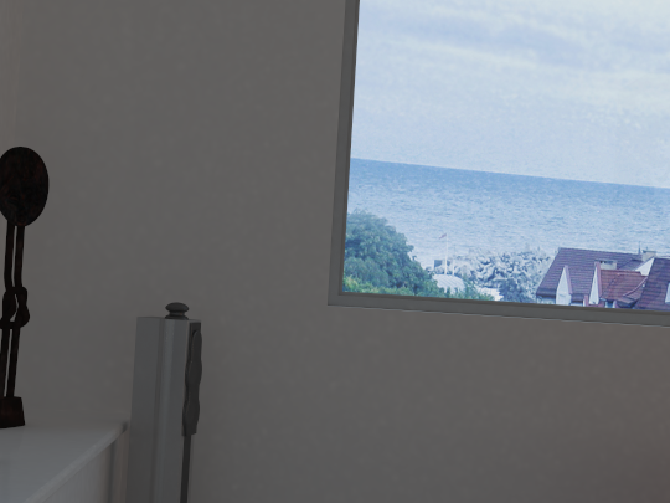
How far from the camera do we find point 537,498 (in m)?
5.08

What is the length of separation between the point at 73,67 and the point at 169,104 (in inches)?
19.0

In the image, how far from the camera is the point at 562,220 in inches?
206

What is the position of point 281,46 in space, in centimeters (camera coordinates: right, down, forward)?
(-25, -95, 509)

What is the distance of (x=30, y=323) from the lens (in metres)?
5.01

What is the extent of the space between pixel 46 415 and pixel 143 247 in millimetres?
882

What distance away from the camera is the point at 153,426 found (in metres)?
4.59

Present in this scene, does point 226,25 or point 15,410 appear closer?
point 15,410

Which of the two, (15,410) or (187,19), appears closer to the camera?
(15,410)

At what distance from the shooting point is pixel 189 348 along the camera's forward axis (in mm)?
4597

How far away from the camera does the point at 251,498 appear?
5.03 metres

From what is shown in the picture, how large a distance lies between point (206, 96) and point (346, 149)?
70 cm

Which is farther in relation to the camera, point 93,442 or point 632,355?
point 632,355

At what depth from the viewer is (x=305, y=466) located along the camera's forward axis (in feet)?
16.5

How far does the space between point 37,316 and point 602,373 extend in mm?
2597

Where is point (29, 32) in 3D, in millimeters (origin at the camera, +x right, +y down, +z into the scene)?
(-1427, -1021, 5048)

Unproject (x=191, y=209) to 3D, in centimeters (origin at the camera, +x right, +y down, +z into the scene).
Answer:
(-66, -20, 505)

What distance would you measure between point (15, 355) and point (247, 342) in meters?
1.12

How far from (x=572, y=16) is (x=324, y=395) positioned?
211 centimetres

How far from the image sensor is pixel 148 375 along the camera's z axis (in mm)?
4606

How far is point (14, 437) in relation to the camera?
160 inches
